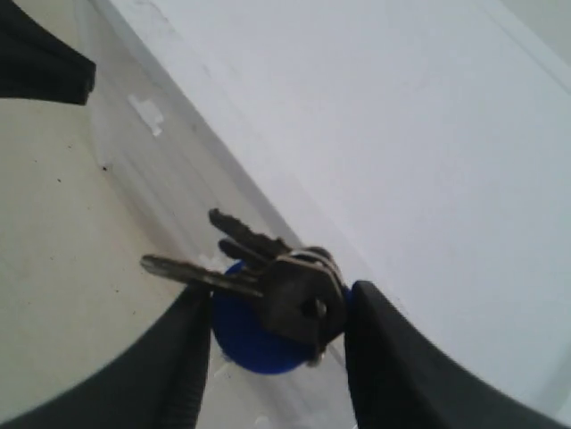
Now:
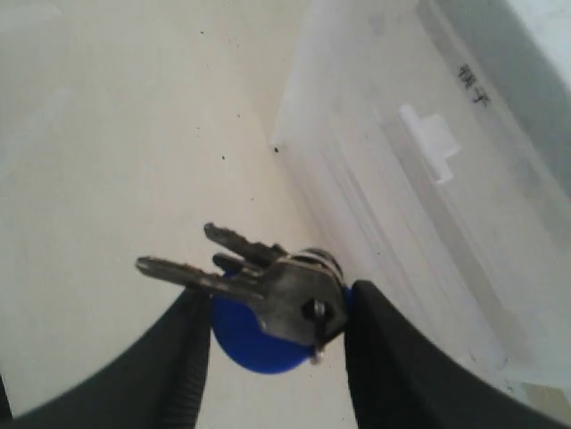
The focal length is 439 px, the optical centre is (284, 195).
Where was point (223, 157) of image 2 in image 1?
[59, 180]
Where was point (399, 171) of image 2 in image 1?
[150, 140]
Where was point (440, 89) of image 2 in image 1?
[138, 81]
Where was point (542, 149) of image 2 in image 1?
[167, 94]
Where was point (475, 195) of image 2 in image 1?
[173, 135]
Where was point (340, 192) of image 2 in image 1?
[143, 178]
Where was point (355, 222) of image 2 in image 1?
[157, 197]
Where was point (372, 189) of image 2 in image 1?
[150, 163]
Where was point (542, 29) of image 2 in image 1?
[148, 42]
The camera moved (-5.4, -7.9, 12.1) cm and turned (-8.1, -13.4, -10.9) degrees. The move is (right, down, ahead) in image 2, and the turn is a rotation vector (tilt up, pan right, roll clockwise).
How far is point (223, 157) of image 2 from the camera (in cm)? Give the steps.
In image 1: (59, 180)
Lens distortion: small
Without the rotation = (59, 180) rotated by (8.1, 13.4, 10.9) degrees = (185, 91)
Disparity in y = 91 - 157 = -66 px
Pixels from centre = 91 - 195 = -104 px
Depth = (focal length * move down - pixels from centre * move ahead) / disparity = (439 * (-7.9) - (-104) * 12.1) / (-66) = (-3468.1 - (-1258.4)) / (-66) = -2209.7 / (-66) = 33.5 cm
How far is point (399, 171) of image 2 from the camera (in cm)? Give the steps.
In image 1: (150, 140)
Lens distortion: small
Without the rotation = (150, 140) rotated by (8.1, 13.4, 10.9) degrees = (272, 64)
Disparity in x = 272 - 399 = -127 px
Pixels from centre = 272 - 284 = -12 px
Depth = (focal length * move right - pixels from centre * move ahead) / disparity = (439 * (-5.4) - (-12) * 12.1) / (-127) = (-2370.6 - (-145.2)) / (-127) = -2225.4 / (-127) = 17.5 cm
